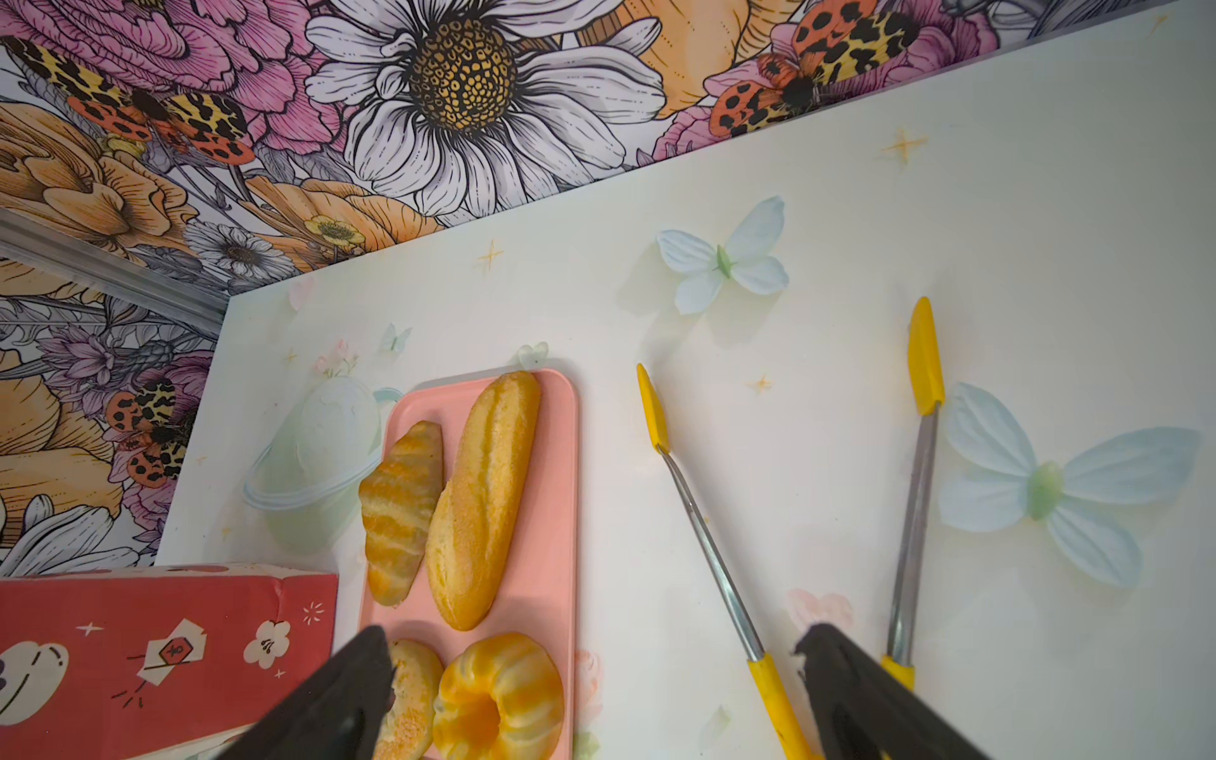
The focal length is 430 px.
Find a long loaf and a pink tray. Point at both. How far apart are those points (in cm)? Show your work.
Long loaf: pixel (479, 500), depth: about 33.4 cm
Pink tray: pixel (534, 608), depth: about 33.8 cm
Difference in the image plane: about 9.1 cm
Depth difference = 33.8 - 33.4 = 0.4 cm
Straight-line distance = sqrt(difference in the image plane^2 + depth difference^2) = sqrt(9.1^2 + 0.4^2) = 9.1 cm
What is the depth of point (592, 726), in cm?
30.1
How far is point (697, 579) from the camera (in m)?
0.298
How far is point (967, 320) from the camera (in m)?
0.273
